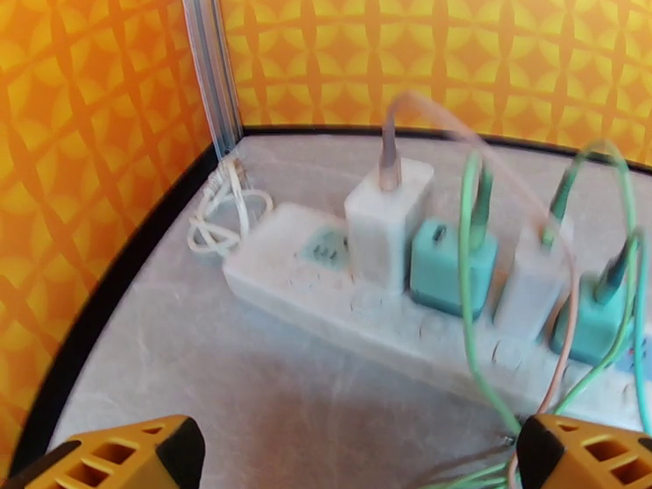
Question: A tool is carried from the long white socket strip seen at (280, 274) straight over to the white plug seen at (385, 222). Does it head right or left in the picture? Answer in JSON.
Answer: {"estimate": "right"}

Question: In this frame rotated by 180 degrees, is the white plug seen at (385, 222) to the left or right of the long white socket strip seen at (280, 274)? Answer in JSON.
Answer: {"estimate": "left"}

